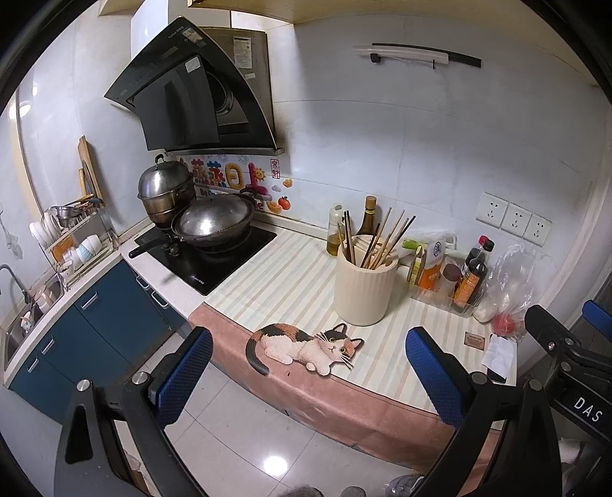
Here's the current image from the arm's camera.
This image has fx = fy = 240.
| line length the point at 174,118 to the point at 474,217 (inches) | 42.7 |
| the point at 174,118 depth from viewpoint (inches) | 25.9 |
| point-to-point distance the point at 354,384–the point at 337,109 (inches) | 30.0 |
| measured depth of the point at 474,217 (inches) | 22.5 |
